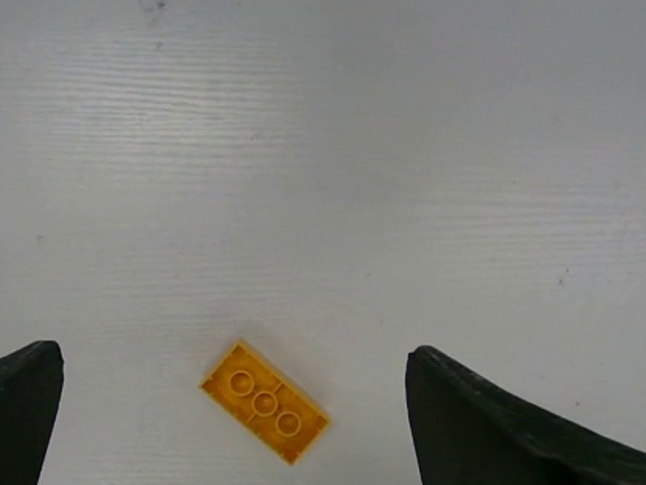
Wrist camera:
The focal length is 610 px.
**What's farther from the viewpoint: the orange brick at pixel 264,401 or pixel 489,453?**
orange brick at pixel 264,401

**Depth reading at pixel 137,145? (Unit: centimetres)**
31.8

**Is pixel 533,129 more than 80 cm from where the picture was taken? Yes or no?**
No.

